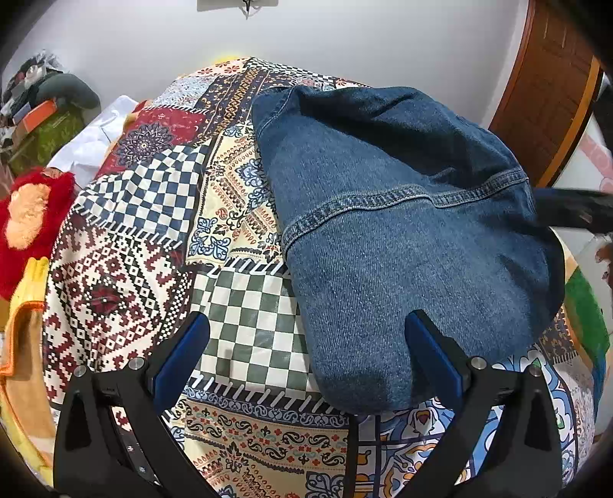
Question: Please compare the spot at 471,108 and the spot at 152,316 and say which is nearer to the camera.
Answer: The spot at 152,316 is the nearer one.

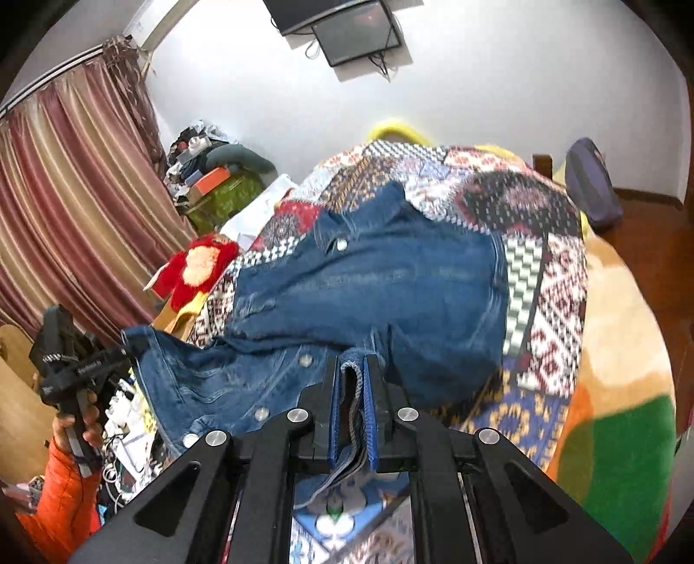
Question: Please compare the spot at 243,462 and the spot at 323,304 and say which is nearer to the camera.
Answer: The spot at 243,462 is the nearer one.

